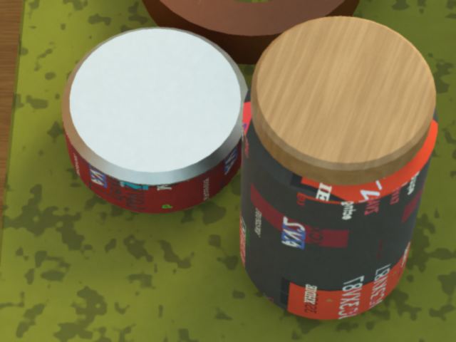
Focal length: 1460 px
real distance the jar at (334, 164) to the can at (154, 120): 14.3 cm
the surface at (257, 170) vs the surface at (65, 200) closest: The surface at (257, 170)
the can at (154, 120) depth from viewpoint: 65.0 cm
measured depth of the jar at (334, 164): 52.7 cm
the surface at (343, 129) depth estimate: 53.4 cm
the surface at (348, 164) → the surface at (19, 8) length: 105.7 cm
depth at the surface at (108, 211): 66.6 cm
